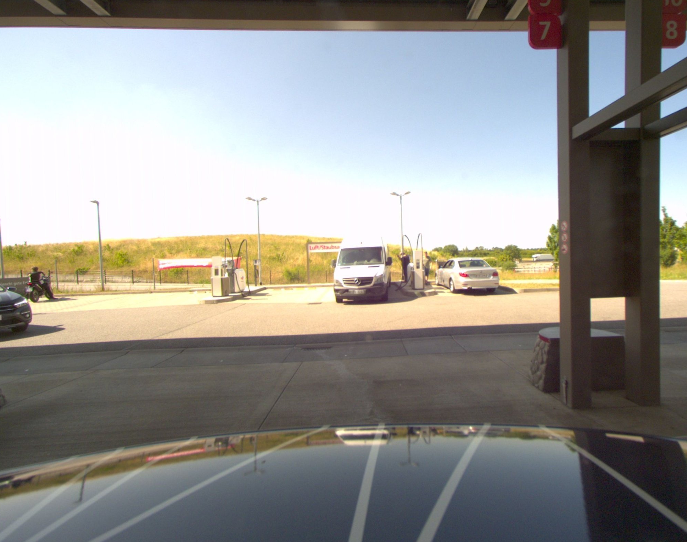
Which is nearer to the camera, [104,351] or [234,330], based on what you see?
[104,351]

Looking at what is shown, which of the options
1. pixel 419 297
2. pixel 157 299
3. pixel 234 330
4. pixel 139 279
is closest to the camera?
pixel 234 330

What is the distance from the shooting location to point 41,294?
16799 mm

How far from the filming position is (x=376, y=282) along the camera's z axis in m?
11.1

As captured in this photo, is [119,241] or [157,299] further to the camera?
[119,241]

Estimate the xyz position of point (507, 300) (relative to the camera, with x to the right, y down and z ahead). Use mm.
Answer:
(6039, 1098, 10778)

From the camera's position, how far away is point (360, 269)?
1143 centimetres

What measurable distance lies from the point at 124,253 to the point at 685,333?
171 ft

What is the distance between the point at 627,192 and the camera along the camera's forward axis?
2693 mm

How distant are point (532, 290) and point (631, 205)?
10.7 meters

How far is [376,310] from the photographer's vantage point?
1035cm

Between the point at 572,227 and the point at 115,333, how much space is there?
1020 centimetres

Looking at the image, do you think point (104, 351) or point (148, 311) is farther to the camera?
point (148, 311)

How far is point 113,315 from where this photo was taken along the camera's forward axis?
1231cm

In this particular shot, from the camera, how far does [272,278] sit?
38078mm

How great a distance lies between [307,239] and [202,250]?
70.4 feet

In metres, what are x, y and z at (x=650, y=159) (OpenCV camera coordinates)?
(2.80, -1.01, 2.51)

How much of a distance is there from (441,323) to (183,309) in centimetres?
982

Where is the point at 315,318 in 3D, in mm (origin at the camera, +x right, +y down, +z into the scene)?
(-790, 1438, 9569)

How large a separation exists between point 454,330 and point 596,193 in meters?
4.60

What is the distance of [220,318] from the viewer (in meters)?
10.3

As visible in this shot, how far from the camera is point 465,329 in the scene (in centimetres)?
681

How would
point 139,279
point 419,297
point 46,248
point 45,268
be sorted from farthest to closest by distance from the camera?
point 46,248 → point 45,268 → point 139,279 → point 419,297
